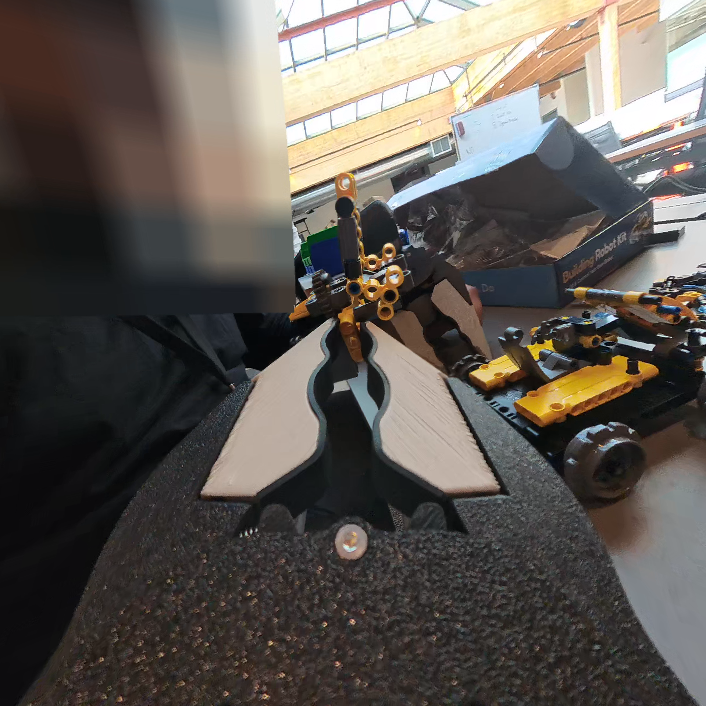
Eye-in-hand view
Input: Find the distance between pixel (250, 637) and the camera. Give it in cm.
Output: Roughly 4 centimetres
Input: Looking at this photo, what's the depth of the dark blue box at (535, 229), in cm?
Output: Roughly 43 centimetres
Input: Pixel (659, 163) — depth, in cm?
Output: Roughly 163 centimetres
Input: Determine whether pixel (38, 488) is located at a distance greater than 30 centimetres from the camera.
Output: No
